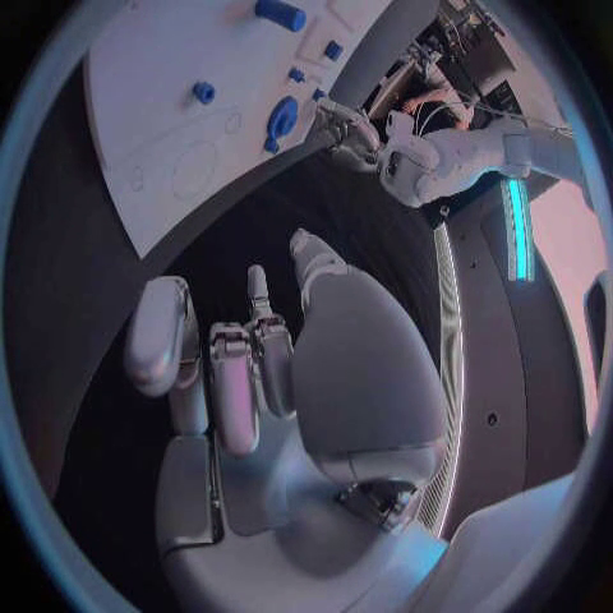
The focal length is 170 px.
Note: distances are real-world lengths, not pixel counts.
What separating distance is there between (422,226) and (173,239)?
243.9cm

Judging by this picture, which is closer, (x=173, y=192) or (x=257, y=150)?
(x=173, y=192)

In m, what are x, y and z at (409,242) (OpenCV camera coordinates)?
(1.038, -0.494, 1.434)

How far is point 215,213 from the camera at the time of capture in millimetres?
276

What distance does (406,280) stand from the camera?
3.992 ft

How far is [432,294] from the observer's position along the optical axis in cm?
141.3

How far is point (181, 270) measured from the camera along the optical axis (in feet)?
0.808

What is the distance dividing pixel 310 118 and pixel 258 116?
18.0cm

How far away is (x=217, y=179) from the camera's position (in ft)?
0.647

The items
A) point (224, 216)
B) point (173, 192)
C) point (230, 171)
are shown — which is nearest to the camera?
point (173, 192)

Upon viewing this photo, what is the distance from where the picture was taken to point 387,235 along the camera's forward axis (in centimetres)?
124.1

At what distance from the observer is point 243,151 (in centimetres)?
20.1

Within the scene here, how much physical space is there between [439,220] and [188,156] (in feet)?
10.324

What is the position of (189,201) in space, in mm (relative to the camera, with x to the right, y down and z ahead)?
(-140, -105, 173)

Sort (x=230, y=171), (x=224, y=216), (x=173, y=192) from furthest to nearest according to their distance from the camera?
1. (x=224, y=216)
2. (x=230, y=171)
3. (x=173, y=192)

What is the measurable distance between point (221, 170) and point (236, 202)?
13.6 centimetres

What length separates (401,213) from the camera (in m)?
1.535

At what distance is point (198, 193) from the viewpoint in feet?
0.591

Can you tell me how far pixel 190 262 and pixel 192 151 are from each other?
0.167 meters

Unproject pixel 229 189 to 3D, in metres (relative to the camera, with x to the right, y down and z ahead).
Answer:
(-0.128, -0.164, 0.263)

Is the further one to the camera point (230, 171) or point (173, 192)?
point (230, 171)

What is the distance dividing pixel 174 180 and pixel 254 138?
0.132 m
